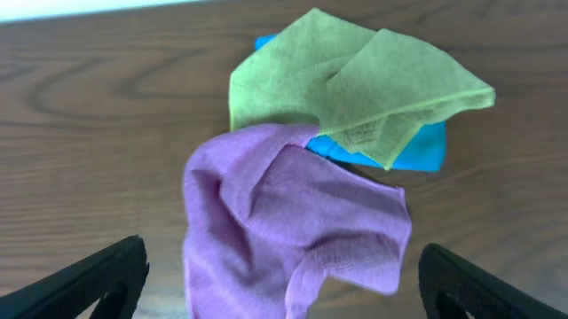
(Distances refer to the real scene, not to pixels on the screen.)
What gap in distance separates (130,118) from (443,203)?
33.6cm

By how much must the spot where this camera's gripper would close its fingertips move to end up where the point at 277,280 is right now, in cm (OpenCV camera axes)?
(-0.3, 7.4, 16.1)

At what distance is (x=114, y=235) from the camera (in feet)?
0.942

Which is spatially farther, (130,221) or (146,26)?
(146,26)

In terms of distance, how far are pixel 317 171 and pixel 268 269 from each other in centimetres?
9.9

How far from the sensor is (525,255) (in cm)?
26.8

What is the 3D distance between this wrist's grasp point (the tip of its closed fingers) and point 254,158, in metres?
0.147

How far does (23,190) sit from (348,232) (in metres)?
0.334

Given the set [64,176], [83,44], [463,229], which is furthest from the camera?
[83,44]

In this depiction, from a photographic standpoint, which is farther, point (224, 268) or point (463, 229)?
point (463, 229)

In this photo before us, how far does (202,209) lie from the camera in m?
0.245

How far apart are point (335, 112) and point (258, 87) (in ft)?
0.278

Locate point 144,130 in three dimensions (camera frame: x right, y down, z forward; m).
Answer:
(-0.147, -0.030, 0.308)

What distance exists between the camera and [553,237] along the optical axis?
10.62 inches

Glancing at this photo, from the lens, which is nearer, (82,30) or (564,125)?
(564,125)

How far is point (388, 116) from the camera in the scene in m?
0.246

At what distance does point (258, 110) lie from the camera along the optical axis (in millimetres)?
279

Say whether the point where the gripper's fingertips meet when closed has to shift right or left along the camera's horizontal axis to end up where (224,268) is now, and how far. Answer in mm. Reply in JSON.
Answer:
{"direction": "left", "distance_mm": 49}

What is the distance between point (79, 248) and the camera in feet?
0.938

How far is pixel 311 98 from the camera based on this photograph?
252mm

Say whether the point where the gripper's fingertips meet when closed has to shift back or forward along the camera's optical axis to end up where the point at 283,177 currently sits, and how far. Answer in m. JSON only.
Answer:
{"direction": "forward", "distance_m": 0.152}

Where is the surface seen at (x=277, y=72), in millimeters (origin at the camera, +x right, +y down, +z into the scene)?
(-4, -82, 276)

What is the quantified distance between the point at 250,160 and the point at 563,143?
0.312 m

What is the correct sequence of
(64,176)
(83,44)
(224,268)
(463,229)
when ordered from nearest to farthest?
(224,268) → (463,229) → (64,176) → (83,44)

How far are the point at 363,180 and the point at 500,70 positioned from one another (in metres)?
0.196

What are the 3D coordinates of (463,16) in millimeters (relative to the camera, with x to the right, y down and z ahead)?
(204, -159, 319)

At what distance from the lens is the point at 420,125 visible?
249 millimetres
